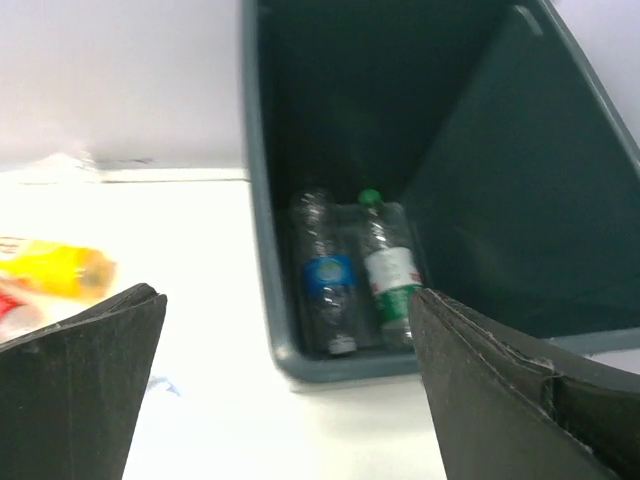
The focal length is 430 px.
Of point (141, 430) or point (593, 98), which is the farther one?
point (141, 430)

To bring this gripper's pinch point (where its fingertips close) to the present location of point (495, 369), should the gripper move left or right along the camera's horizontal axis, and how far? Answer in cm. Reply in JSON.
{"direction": "right", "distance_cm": 4.7}

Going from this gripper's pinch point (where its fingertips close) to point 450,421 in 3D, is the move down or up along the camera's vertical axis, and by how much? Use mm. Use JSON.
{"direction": "down", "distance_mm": 29}

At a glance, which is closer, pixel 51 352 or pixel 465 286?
pixel 51 352

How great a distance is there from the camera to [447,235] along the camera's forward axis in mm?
564

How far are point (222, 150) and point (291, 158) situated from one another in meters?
0.166

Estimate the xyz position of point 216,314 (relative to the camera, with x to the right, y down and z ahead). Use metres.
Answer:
(-0.139, 0.099, 0.568)

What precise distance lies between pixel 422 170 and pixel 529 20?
22.6 centimetres

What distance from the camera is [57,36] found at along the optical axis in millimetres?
444

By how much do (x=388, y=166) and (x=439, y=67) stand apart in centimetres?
15.9

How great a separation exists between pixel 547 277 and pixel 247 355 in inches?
13.91

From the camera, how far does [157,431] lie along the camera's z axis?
0.498 meters

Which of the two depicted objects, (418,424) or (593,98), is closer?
(593,98)

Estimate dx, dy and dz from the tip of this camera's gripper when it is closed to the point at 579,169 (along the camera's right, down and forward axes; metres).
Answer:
(0.217, -0.073, 0.204)

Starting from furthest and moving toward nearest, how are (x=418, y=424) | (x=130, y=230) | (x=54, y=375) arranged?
(x=130, y=230), (x=418, y=424), (x=54, y=375)

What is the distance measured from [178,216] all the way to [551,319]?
18.94 inches

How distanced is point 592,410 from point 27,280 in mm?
588

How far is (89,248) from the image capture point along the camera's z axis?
52.3 centimetres

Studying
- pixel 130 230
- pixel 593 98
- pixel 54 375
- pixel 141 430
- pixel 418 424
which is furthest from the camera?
pixel 130 230

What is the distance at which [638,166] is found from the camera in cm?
30.6

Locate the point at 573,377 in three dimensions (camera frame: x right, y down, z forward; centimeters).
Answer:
(4.1, 2.2, 7.2)

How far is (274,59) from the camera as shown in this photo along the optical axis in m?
0.392

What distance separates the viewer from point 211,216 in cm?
62.7

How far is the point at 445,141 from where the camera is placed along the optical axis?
0.527 metres

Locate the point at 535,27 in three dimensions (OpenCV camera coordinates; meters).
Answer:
(0.185, -0.183, 0.380)

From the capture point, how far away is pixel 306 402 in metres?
0.538

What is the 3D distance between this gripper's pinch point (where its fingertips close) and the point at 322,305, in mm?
398
